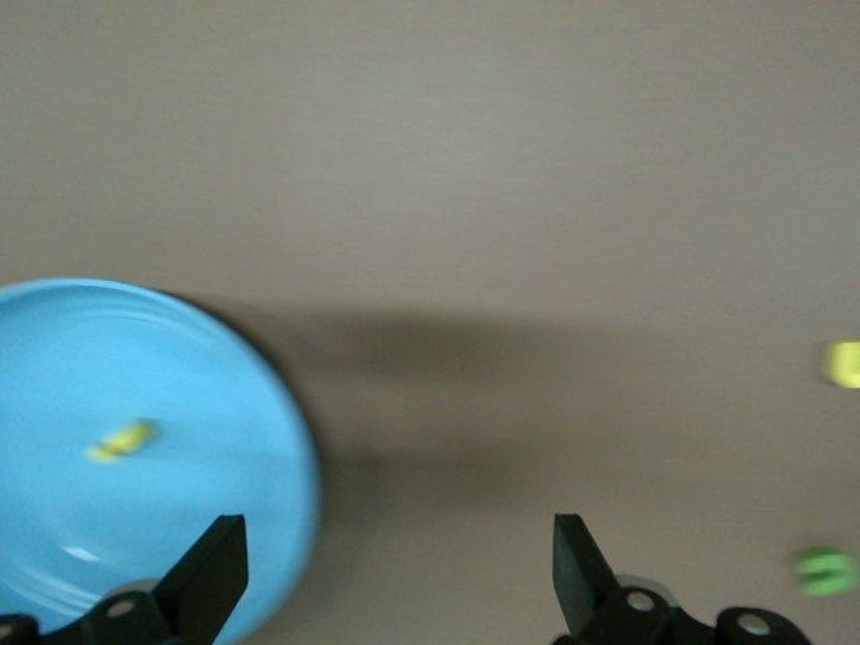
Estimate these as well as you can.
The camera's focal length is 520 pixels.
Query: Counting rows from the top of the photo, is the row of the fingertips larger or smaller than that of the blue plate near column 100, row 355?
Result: larger
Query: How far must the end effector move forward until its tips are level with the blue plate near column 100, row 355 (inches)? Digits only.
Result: 3.5
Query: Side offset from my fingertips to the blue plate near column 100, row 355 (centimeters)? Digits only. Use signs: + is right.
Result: -15.1
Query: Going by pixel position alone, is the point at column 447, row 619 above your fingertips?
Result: no
